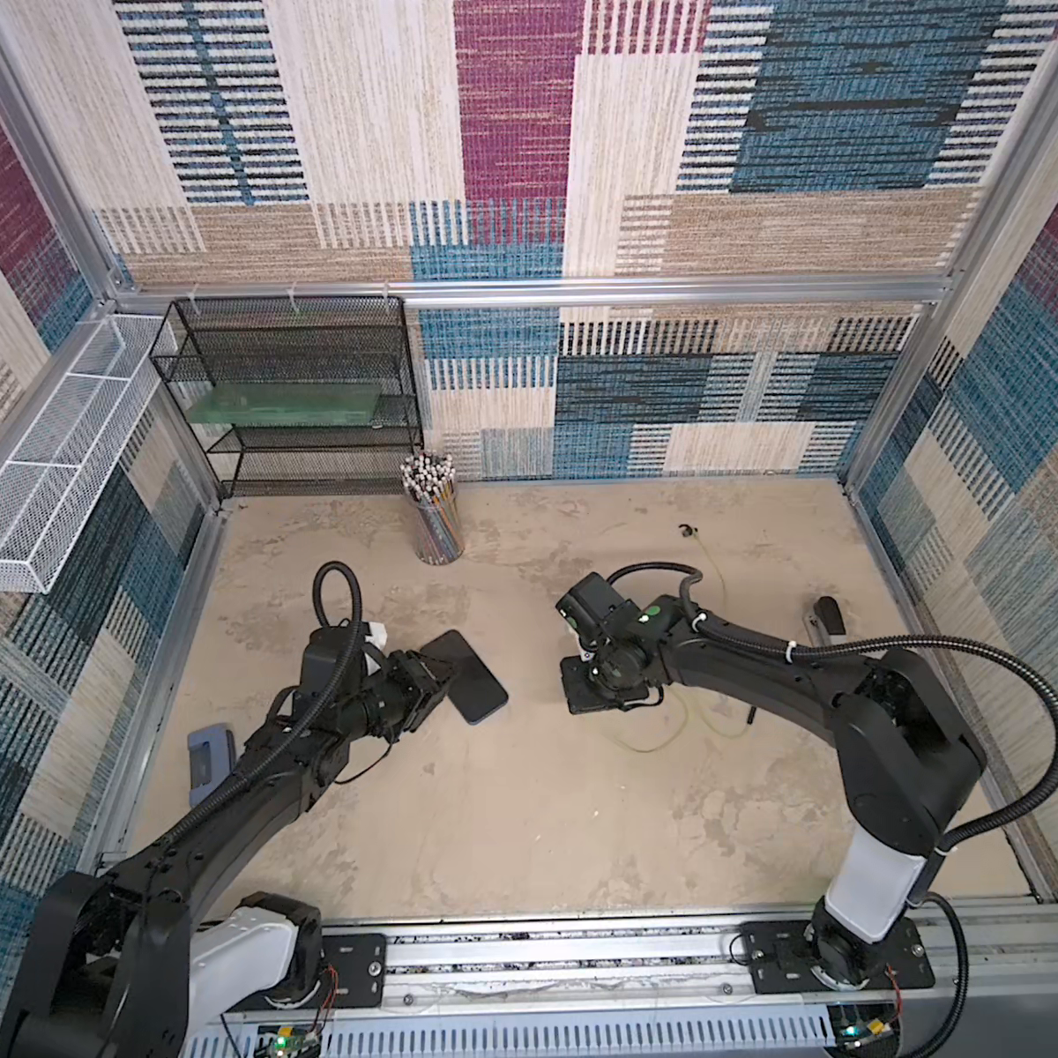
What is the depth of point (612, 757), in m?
0.90
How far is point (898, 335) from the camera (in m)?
1.05
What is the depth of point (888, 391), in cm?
110.0
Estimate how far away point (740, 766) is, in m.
0.90
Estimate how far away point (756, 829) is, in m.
0.85
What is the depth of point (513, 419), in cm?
117.0
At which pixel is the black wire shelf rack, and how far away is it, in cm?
(284, 394), 108.9 cm
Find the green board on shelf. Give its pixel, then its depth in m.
(238, 405), 0.996 m
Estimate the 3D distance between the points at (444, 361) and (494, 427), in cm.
15.4
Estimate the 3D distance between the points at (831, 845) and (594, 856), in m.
0.30
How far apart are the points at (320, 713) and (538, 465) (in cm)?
74.4
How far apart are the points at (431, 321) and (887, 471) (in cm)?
82.0
